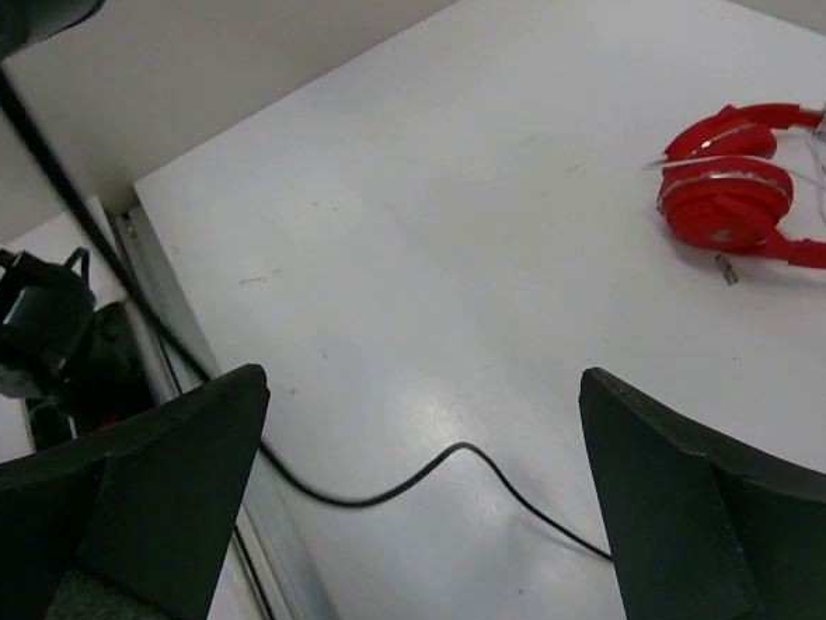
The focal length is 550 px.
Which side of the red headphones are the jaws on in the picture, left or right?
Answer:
left
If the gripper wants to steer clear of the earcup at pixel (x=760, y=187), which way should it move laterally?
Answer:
left
